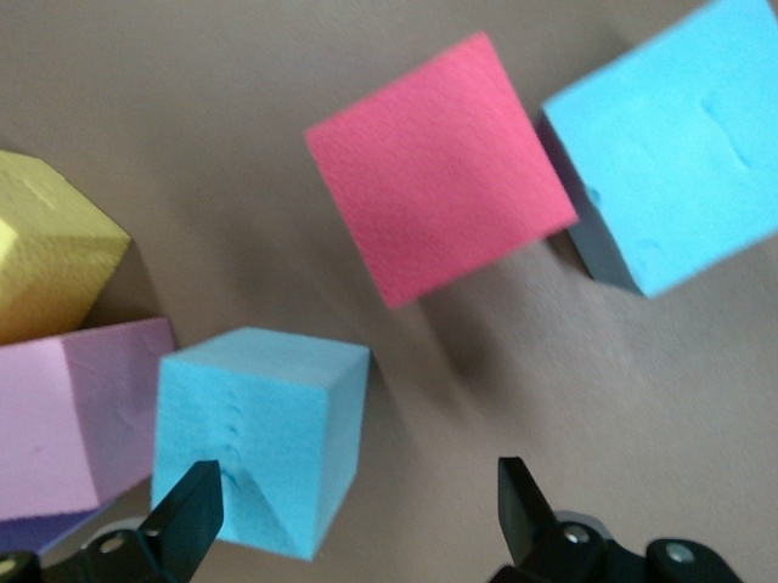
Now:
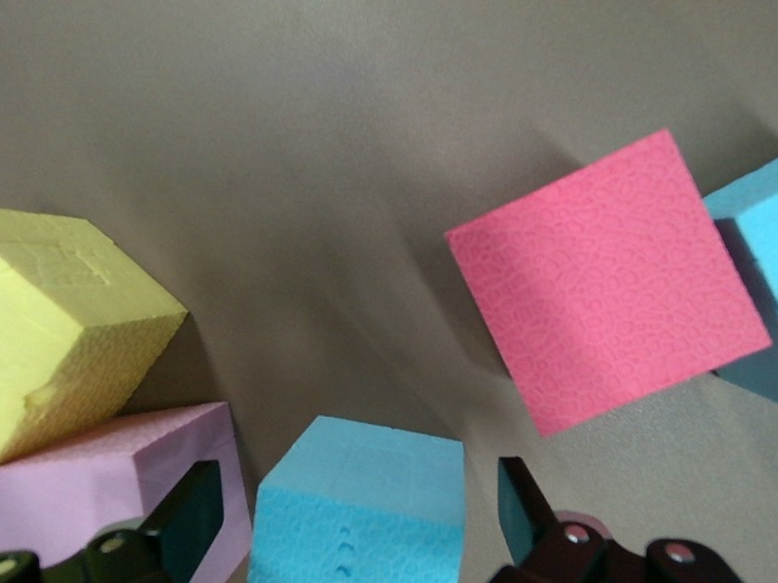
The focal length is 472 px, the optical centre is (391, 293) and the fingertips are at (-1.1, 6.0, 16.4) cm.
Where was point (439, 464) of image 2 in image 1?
[336, 357]
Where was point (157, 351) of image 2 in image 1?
[105, 274]
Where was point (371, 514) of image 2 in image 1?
[253, 381]
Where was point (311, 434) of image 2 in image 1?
[229, 336]
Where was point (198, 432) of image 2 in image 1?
[134, 338]
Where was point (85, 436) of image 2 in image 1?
[35, 338]
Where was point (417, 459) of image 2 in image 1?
[318, 354]
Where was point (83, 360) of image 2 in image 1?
[23, 265]
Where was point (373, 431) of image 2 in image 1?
[289, 338]
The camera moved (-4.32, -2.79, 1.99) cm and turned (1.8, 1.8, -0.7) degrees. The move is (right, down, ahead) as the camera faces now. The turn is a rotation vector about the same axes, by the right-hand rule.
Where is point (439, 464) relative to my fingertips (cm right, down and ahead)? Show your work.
In image 1: (336, 357)
Lens distortion: small
With the camera's turn undone = (336, 357) rotated by (-1.8, -1.8, 0.7) degrees = (320, 372)
Parallax in x = 320 - 439 = -119 px
Pixels from centre = 320 - 391 = -71 px
Depth = (focal length * move right - pixels from centre * move ahead) / parallax = (472 * (-4.32) - (-71) * 1.99) / (-119) = (-2039.04 - (-141.29)) / (-119) = -1897.75 / (-119) = 15.9 cm
Right of the camera = (x - centre x) * depth / focal length = (439 - 391) * 15.9 / 472 = 1.6 cm
Down from the camera = (y - centre y) * depth / focal length = (464 - 293) * 15.9 / 472 = 5.8 cm
Offset = (right, down, depth) - fingertips = (1.6, 5.8, 15.9) - (-1.1, 6.0, 16.4) = (2.7, -0.2, -0.5) cm
Between the fingers? maybe
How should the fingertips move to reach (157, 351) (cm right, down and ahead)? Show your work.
In image 1: (105, 274)
Lens distortion: small
With the camera's turn undone = (105, 274) rotated by (-1.8, -1.8, 0.7) degrees = (85, 285)
Parallax in x = 85 - 157 = -72 px
Pixels from centre = 85 - 391 = -306 px
Depth = (focal length * move right - pixels from centre * move ahead) / parallax = (472 * (-4.32) - (-306) * 1.99) / (-72) = (-2039.04 - (-608.94)) / (-72) = -1430.1 / (-72) = 19.9 cm
Right of the camera = (x - centre x) * depth / focal length = (157 - 391) * 19.9 / 472 = -9.9 cm
Down from the camera = (y - centre y) * depth / focal length = (351 - 293) * 19.9 / 472 = 2.4 cm
Offset = (right, down, depth) - fingertips = (-9.9, 2.4, 19.9) - (-1.1, 6.0, 16.4) = (-8.8, -3.6, 3.5) cm
Between the fingers? no
